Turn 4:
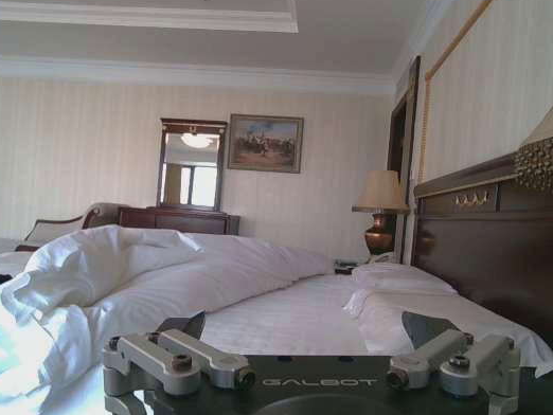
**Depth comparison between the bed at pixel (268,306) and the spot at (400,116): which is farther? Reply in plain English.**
the spot at (400,116)

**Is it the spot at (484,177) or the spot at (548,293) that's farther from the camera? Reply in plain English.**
The farther one is the spot at (484,177).

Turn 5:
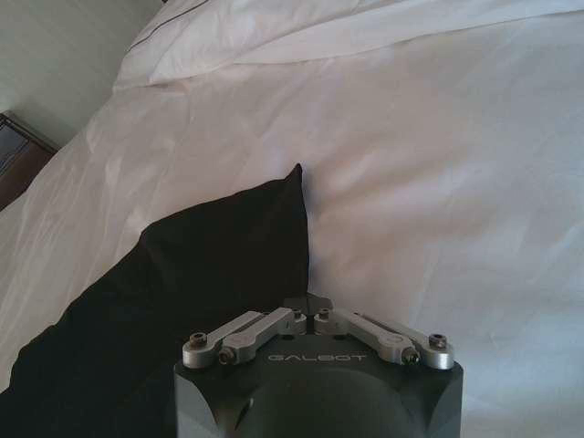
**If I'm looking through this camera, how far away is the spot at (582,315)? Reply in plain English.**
It's 0.15 meters away.

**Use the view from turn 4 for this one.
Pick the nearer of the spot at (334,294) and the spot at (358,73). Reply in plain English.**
That would be the spot at (334,294).

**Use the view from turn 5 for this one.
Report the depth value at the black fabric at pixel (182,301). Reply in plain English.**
The camera is 0.30 meters from the black fabric at pixel (182,301).

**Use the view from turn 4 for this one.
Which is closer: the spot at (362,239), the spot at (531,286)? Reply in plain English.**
The spot at (531,286) is closer to the camera.

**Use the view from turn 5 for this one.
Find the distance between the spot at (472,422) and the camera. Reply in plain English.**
Its depth is about 0.16 meters.

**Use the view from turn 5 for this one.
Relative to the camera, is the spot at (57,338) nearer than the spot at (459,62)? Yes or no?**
no

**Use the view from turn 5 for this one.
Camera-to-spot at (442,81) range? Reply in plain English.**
Estimated at 0.26 meters.

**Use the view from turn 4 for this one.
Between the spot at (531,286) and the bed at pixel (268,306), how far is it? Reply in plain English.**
About 0.88 meters apart.

